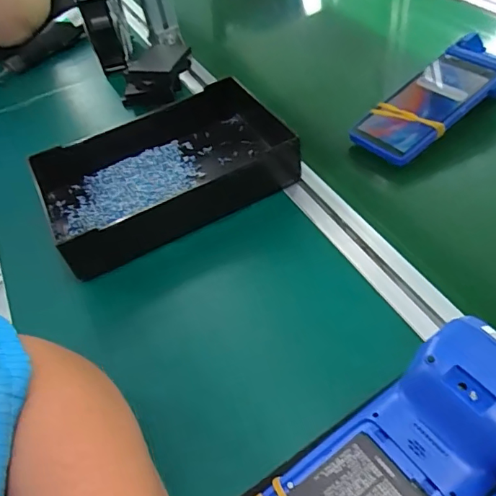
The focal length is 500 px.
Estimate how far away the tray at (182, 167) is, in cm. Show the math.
Edges: (53, 236), (299, 138)
Real span ≈ 28.6 cm
Span in pixels = √((299 − 53)² + (236 − 138)²) = 265 px
Depth = focal length × real span ÷ span in pixels = 500 × 28.6 ÷ 265 = 54.0 cm
